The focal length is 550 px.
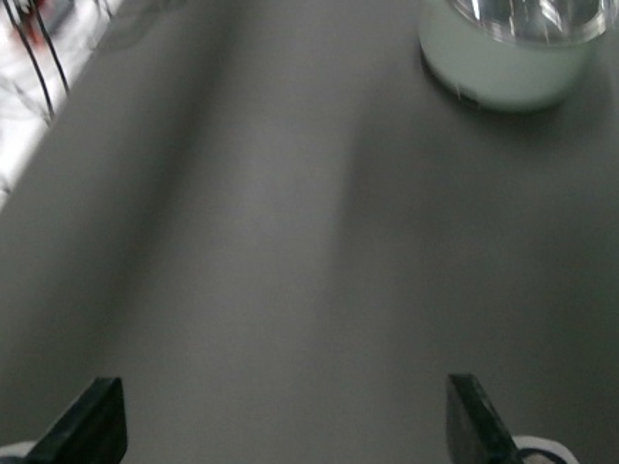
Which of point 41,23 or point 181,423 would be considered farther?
point 41,23

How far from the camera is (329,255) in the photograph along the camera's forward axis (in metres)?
0.660

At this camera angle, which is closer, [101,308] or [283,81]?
[101,308]

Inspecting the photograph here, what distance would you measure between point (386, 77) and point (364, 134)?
110mm

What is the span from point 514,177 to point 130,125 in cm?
51.7

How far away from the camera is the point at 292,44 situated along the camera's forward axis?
817mm

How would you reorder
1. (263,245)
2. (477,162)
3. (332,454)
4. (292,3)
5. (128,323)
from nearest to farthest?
(332,454) < (128,323) < (263,245) < (477,162) < (292,3)

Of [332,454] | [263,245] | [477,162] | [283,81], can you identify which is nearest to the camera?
[332,454]

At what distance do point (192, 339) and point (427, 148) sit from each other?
0.387m

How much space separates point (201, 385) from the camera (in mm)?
589

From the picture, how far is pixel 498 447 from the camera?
4.57 inches

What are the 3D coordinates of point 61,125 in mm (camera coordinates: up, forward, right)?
(143, 739, -332)

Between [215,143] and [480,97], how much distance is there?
0.368 meters

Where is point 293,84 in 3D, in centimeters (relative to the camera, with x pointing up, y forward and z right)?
(21.1, 78.1, -2.2)

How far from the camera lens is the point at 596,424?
0.577 metres

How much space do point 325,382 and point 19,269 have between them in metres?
0.374

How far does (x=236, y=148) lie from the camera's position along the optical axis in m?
0.728

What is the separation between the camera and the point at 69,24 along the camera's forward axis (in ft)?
2.705

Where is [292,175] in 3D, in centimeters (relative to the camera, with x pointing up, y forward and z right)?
(7.3, 71.1, -2.2)

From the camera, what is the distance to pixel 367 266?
655 millimetres

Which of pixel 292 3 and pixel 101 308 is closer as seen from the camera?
pixel 101 308

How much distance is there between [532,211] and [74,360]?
0.566 meters

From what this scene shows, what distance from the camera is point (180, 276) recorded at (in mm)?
644
